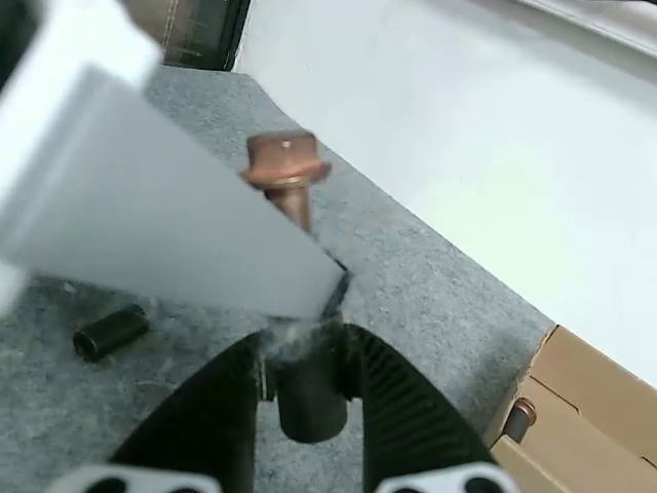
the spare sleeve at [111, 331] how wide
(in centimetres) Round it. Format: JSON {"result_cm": 2}
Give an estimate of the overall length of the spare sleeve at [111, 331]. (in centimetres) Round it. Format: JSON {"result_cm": 4}
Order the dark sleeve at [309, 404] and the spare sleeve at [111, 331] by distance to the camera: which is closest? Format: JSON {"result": "dark sleeve"}
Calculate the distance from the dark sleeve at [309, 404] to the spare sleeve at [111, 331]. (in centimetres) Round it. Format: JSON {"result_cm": 18}
